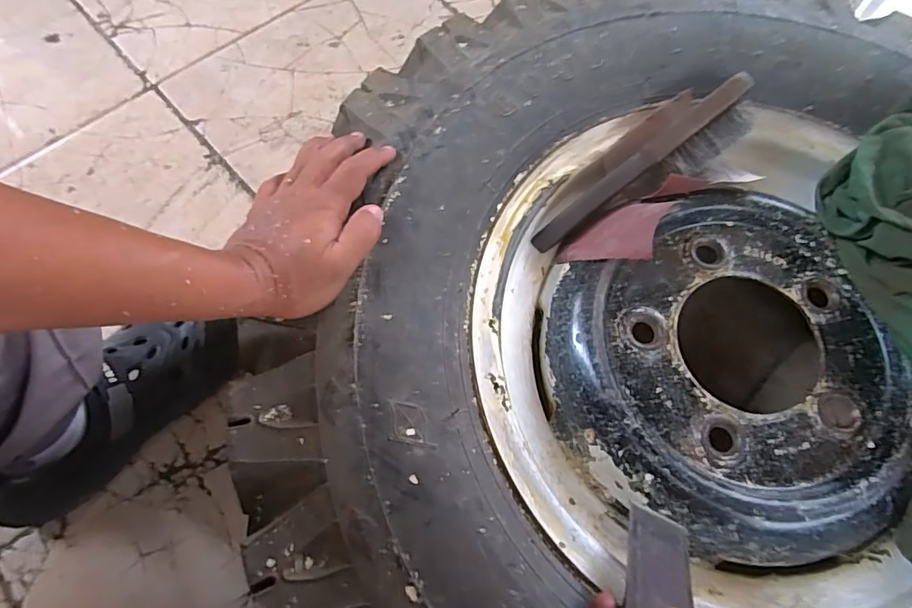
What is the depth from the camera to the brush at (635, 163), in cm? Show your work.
Edge pixels: (530, 243), (744, 73)
Physical span across the view ≈ 24.3 cm
Apparent span = √((744 − 530)² + (243 − 73)²) = 273 px
Focal length ≈ 530 px
Depth = focal length × physical span ÷ apparent span = 530 × 24.3 ÷ 273 = 47.2 cm
